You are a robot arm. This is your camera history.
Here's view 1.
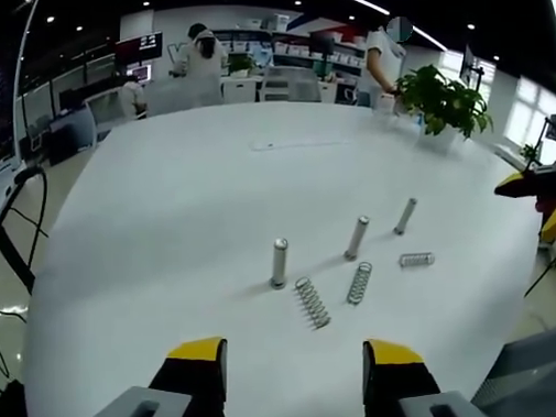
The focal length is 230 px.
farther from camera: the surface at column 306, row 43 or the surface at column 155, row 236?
the surface at column 306, row 43
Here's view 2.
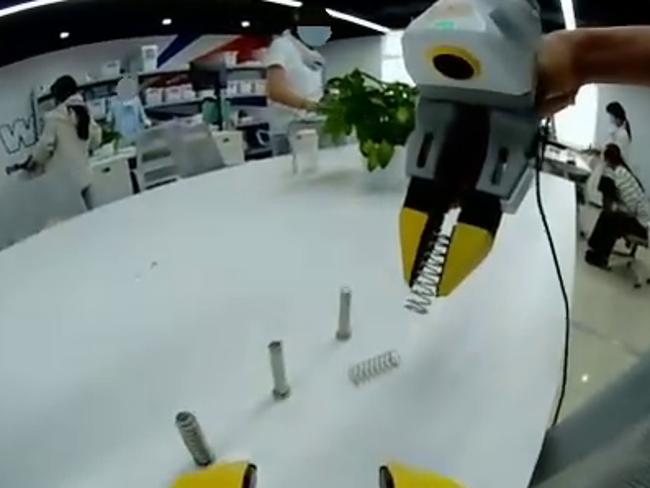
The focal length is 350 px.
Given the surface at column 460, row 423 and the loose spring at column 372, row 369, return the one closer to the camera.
the surface at column 460, row 423
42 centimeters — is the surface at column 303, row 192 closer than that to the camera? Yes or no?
no
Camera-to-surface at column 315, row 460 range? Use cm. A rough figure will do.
22 centimeters
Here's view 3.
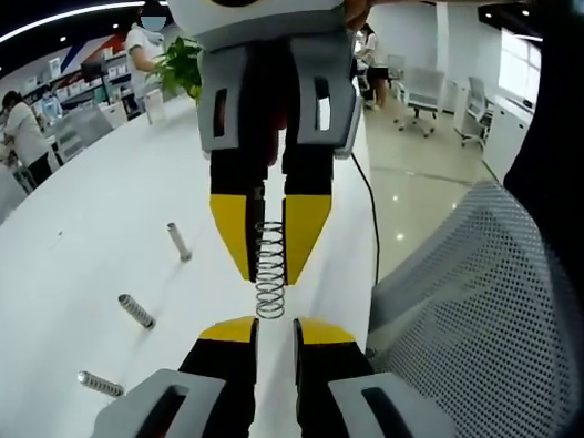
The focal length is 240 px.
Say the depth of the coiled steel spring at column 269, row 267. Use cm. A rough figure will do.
12 centimeters
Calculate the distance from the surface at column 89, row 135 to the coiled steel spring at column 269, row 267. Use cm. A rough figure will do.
271 centimeters
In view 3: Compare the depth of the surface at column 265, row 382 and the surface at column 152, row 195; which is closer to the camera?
the surface at column 265, row 382
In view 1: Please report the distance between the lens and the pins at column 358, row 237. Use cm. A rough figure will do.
24 centimeters
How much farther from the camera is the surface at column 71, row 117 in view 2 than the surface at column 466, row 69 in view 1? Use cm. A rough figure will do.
52 centimeters
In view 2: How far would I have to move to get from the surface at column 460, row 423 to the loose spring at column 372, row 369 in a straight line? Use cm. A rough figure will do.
10 centimeters
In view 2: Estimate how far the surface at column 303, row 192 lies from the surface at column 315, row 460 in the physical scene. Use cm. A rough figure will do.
75 centimeters
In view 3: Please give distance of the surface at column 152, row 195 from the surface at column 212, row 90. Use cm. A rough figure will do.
38 centimeters
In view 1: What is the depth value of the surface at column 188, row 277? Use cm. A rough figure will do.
23 centimeters
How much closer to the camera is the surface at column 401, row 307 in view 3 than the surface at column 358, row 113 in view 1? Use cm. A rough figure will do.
85 centimeters
